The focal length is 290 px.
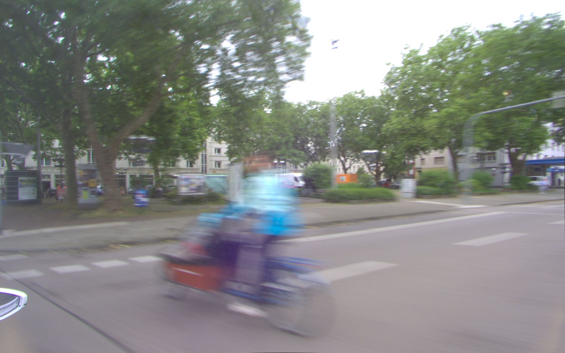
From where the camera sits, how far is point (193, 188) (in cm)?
1558

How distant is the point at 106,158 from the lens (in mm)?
15550

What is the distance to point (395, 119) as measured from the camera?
148ft

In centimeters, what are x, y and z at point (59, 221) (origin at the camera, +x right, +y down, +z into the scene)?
(-1021, 174, 1319)

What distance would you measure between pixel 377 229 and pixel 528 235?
427 cm

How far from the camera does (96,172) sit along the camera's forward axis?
60.8 feet

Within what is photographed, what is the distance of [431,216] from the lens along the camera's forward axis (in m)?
13.9

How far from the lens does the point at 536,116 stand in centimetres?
3126

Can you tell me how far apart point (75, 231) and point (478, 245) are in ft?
40.2

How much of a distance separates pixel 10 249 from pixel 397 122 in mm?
44170

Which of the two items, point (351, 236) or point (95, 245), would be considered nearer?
point (95, 245)

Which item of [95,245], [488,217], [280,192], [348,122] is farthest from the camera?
[348,122]

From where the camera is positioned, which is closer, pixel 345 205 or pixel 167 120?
pixel 345 205

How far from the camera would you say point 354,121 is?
5232 centimetres

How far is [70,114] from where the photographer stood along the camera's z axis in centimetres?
2122

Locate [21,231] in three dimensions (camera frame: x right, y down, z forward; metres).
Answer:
(-9.19, 1.69, 10.17)

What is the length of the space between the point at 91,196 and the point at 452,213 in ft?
69.2

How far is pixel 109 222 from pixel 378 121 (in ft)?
160

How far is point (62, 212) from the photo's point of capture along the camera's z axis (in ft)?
55.2

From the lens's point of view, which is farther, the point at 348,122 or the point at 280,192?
the point at 348,122

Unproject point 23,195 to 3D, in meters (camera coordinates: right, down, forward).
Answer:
(-20.35, 1.01, 22.69)

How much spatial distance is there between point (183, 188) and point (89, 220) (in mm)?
4371

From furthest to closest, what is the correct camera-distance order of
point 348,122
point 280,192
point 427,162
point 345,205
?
point 427,162 → point 348,122 → point 345,205 → point 280,192
